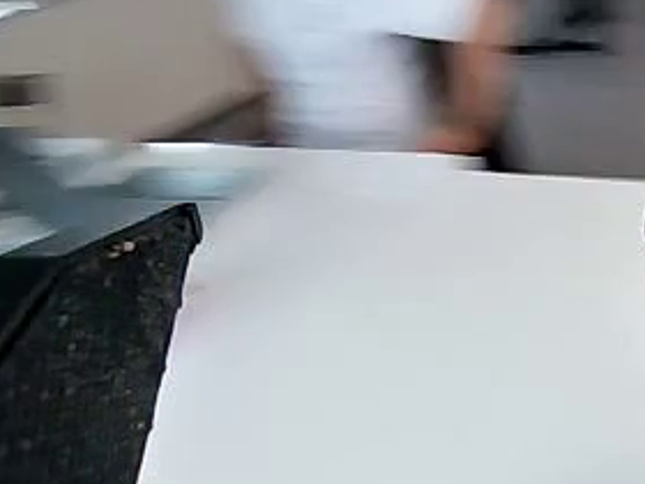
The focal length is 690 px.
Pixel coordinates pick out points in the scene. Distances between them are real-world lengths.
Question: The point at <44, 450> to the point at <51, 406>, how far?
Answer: 0.4 cm

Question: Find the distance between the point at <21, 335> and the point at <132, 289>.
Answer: I get 2.1 cm.

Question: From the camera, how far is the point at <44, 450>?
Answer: Close to 6.9 cm.

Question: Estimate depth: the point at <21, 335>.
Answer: Looks like 6.6 cm.

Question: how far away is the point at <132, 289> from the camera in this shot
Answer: Close to 8.6 cm.

